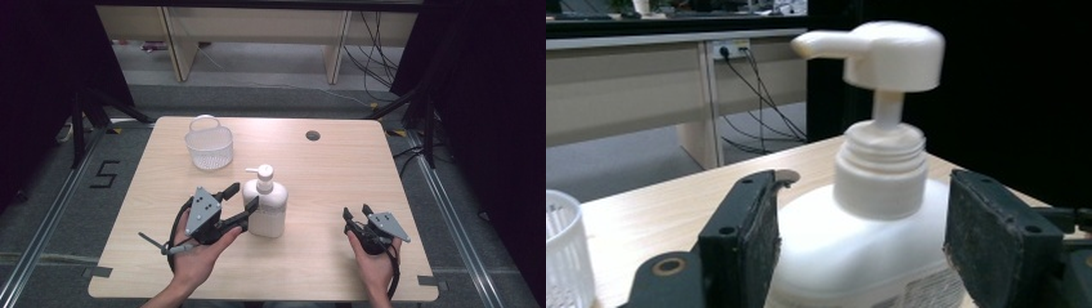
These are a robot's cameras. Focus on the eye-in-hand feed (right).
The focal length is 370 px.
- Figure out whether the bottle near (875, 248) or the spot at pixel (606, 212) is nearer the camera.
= bottle near (875, 248)
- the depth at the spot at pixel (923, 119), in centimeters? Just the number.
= 139.6
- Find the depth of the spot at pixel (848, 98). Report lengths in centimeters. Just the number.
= 154.4
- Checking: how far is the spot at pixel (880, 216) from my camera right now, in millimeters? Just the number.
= 132
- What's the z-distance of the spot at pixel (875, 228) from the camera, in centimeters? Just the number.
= 13.0
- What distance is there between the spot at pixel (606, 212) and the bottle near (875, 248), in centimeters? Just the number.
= 46.0
